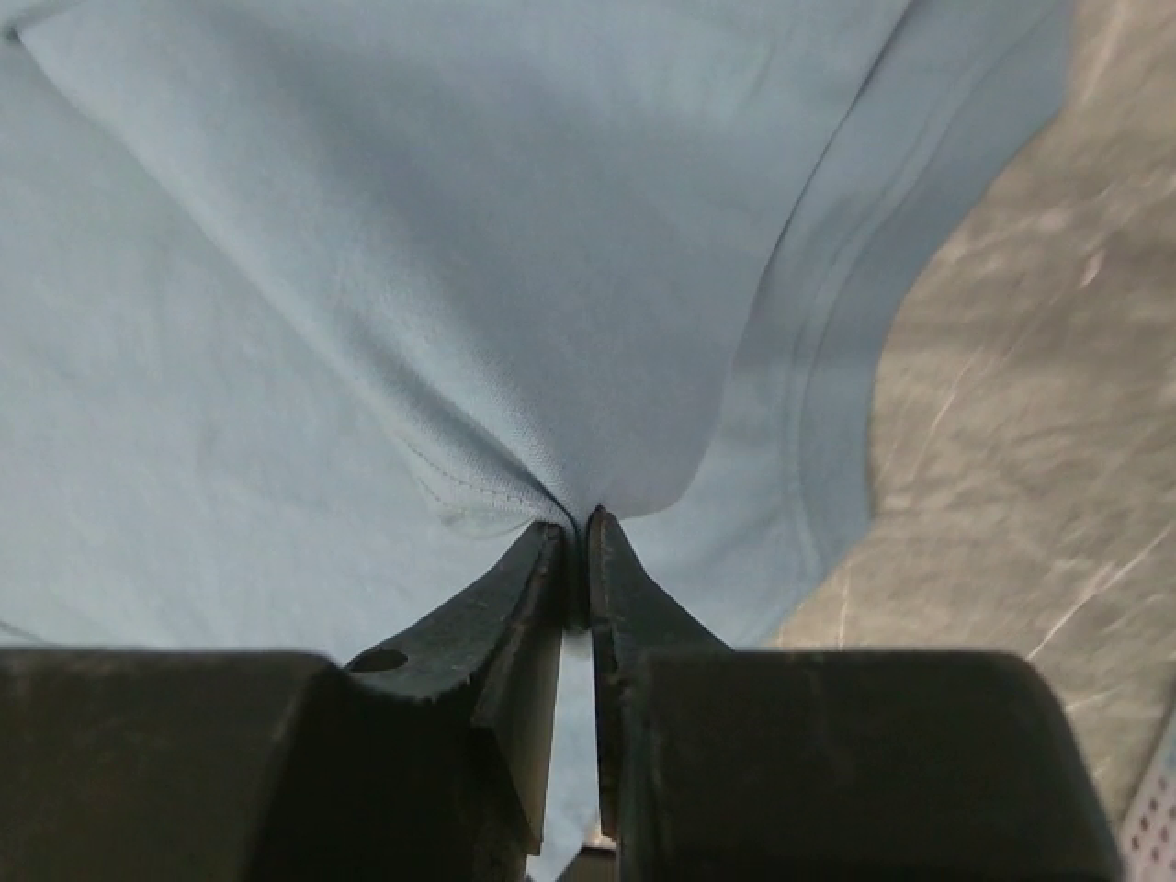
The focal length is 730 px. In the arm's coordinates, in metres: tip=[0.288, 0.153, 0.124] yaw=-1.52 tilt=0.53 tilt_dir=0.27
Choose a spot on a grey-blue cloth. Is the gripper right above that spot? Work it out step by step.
Grey-blue cloth: pixel (377, 283)
Going straight down, the gripper lands at: (631, 379)
Error right in the picture: about -0.068 m
Error up in the picture: about 0.040 m
Picture right, in the arm's axes = (cos(yaw), sin(yaw)) = (cos(-1.52), sin(-1.52)) = (0.051, -0.999)
Picture up, in the arm's axes = (-sin(yaw), cos(yaw)) = (0.999, 0.051)
Move = error right * picture right + error up * picture up = -0.068 * (0.051, -0.999) + 0.040 * (0.999, 0.051) = (0.036, 0.070) m
Target = tip + move = (0.288, 0.153) + (0.036, 0.070) = (0.324, 0.223) m
Distance to move = sqrt(0.036^2 + 0.070^2) = 0.079 m
Lined up (within 0.02 m)? 0.079 >= 0.02, so no
